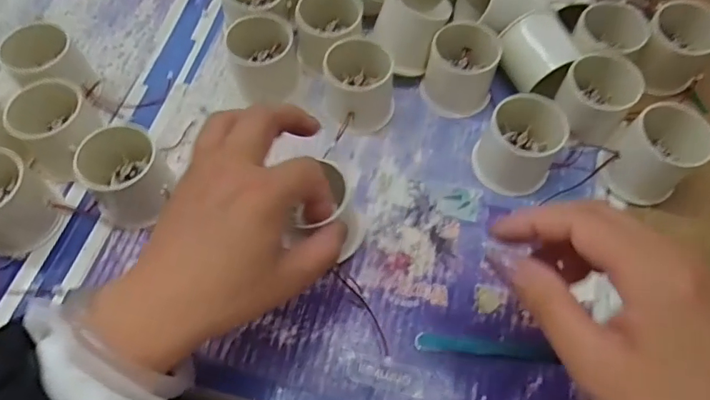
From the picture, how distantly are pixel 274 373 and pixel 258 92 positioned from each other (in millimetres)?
213

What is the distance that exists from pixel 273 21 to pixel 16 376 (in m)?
0.286

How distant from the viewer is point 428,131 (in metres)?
0.396

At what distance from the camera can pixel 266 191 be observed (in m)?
0.248

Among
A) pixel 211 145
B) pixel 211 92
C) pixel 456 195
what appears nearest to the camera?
pixel 211 145

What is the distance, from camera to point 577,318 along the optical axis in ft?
0.678

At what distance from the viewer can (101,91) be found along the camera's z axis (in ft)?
1.331

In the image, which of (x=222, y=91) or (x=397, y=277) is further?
(x=222, y=91)

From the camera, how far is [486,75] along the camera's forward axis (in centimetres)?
38.6

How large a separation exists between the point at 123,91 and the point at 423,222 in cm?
26.7

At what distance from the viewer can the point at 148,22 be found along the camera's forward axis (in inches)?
17.51

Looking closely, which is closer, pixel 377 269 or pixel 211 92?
pixel 377 269

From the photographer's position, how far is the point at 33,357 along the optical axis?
0.702 feet

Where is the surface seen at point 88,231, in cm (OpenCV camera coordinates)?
(-18.7, 2.2, 35.0)

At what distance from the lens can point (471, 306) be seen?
326 millimetres

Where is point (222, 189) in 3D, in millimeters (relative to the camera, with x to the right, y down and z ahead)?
(-64, -5, 243)

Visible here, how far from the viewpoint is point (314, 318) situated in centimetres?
32.2

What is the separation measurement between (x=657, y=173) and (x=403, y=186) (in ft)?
0.570

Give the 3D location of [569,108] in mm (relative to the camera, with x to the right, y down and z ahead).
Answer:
(157, -67, 366)

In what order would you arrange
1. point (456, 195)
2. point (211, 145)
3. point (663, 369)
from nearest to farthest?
point (663, 369)
point (211, 145)
point (456, 195)

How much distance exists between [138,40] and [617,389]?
1.425 feet

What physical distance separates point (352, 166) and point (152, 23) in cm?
23.1

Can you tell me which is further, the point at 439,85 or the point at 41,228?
the point at 439,85
